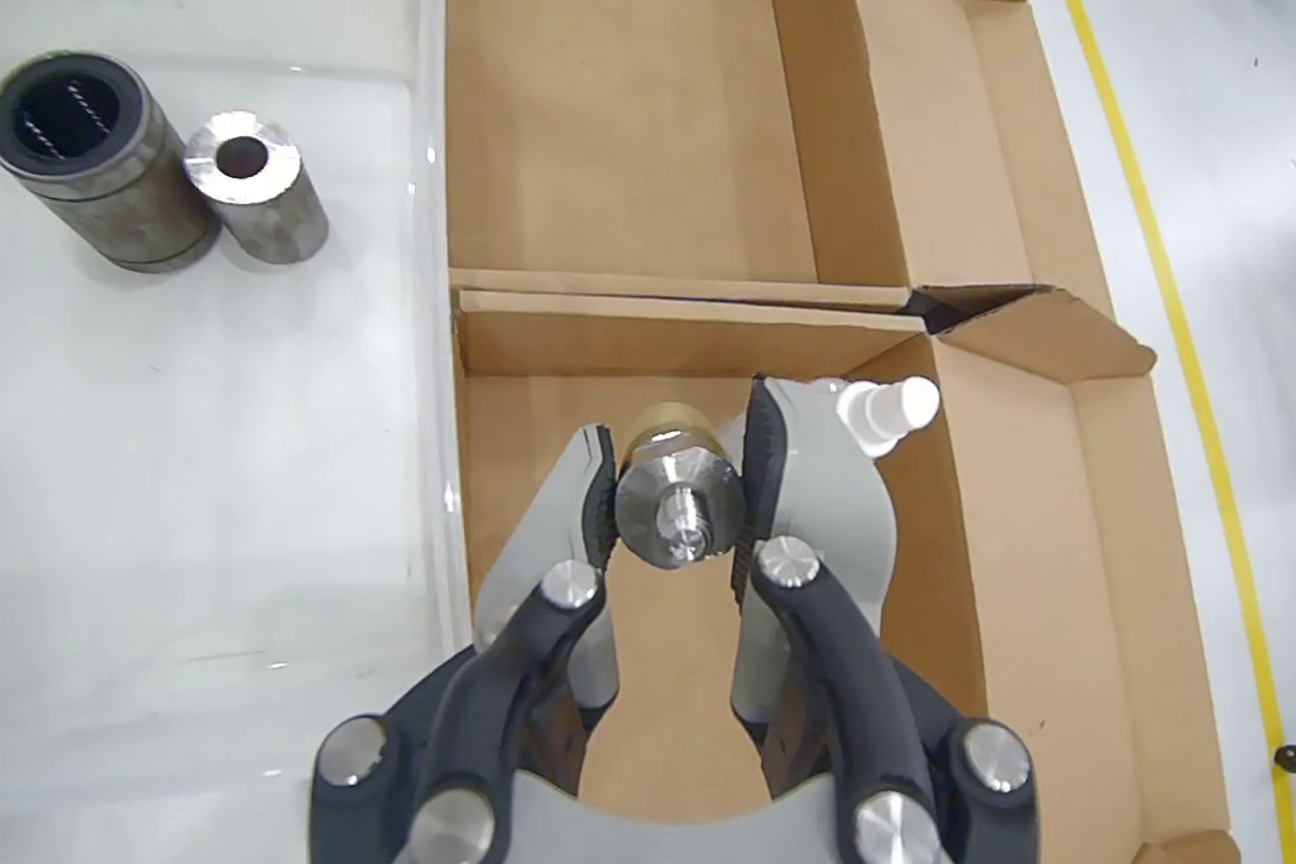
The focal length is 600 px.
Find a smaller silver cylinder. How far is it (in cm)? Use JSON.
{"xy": [245, 165], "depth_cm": 22.1}
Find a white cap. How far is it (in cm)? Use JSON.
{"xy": [878, 414], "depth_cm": 18.9}
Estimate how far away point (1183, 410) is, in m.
1.524
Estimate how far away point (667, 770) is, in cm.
26.9
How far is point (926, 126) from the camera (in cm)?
34.2
